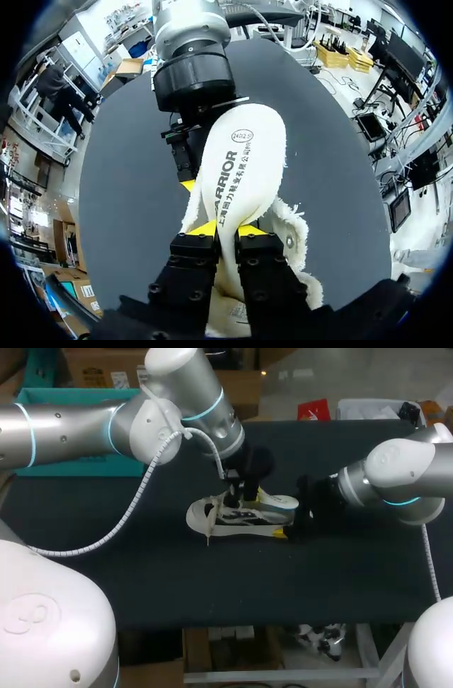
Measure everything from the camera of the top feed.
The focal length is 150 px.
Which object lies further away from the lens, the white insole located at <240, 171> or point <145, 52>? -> Looks like point <145, 52>.
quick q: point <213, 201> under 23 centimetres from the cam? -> yes
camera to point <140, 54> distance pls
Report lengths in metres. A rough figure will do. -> About 2.38 metres.
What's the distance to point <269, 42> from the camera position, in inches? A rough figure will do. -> 14 inches or so.
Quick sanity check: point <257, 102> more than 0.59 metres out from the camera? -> no
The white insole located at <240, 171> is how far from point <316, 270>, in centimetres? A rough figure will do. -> I get 19 centimetres.
